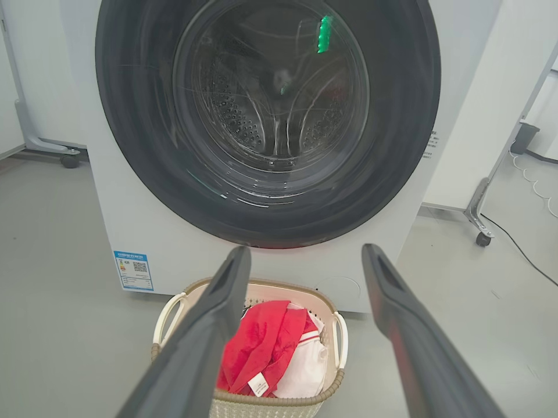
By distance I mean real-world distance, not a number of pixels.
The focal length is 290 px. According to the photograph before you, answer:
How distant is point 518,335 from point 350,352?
1.543ft

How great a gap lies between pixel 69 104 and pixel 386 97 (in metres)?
1.098

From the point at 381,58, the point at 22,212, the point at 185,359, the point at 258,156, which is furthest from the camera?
the point at 22,212

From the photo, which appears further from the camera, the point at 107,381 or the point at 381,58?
the point at 107,381

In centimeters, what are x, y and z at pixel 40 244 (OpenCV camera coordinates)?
(-60.9, 9.0, 75.8)

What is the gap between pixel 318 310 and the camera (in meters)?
0.518

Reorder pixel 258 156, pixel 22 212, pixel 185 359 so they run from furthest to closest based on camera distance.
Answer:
1. pixel 22 212
2. pixel 258 156
3. pixel 185 359

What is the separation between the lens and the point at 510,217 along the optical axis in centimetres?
124.5

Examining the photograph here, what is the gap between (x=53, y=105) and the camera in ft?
3.354

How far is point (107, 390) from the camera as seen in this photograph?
0.478 metres

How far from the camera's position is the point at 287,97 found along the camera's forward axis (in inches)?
17.33

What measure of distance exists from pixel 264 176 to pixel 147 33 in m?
0.260

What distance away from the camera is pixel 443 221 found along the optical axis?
1.140 metres

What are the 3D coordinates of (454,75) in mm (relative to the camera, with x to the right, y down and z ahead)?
(248, -188, 375)

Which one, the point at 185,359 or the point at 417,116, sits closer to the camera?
the point at 185,359

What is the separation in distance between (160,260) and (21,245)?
451 mm

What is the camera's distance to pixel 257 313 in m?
0.495

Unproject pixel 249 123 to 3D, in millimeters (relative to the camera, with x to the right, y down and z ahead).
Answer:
(-48, -139, 467)

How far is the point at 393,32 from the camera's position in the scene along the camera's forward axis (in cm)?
33.3

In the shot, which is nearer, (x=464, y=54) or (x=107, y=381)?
(x=464, y=54)

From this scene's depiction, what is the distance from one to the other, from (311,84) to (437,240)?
84.8cm

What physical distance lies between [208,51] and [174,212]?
0.876ft

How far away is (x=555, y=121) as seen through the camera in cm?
216.4
